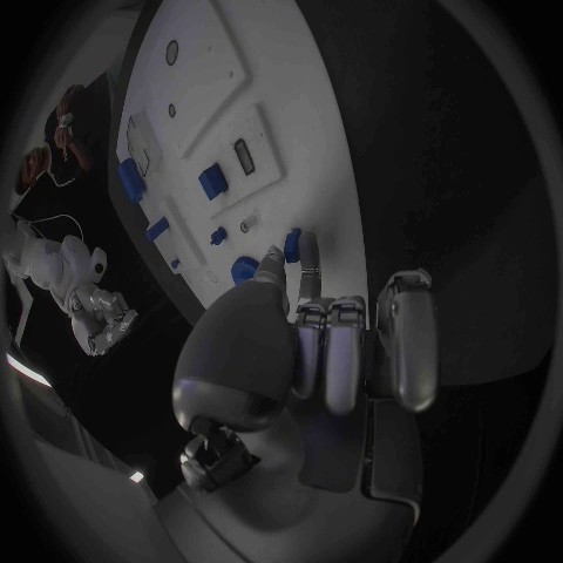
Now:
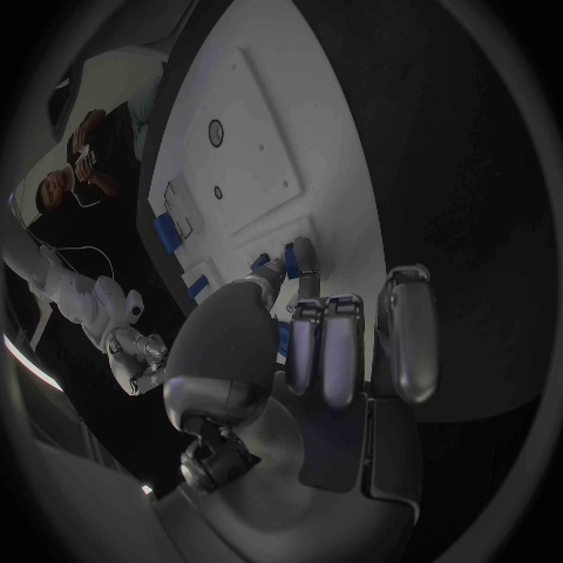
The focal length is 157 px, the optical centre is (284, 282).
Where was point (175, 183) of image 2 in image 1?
[136, 117]
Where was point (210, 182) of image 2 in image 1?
[166, 103]
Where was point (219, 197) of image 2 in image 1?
[173, 115]
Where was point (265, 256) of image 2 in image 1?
[214, 165]
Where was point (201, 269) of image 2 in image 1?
[161, 210]
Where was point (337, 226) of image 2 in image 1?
[287, 113]
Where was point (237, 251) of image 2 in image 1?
[190, 173]
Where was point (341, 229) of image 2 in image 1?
[293, 114]
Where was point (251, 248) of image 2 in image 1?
[202, 162]
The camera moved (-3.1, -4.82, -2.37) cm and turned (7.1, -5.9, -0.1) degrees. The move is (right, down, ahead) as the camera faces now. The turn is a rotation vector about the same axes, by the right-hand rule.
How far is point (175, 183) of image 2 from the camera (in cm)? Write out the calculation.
In image 1: (136, 117)
Lens distortion: too large to triangulate
Depth by eye ≈ 16.8 cm
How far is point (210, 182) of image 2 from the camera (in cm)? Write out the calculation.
In image 1: (166, 103)
Lens distortion: too large to triangulate
Depth by eye ≈ 14.9 cm
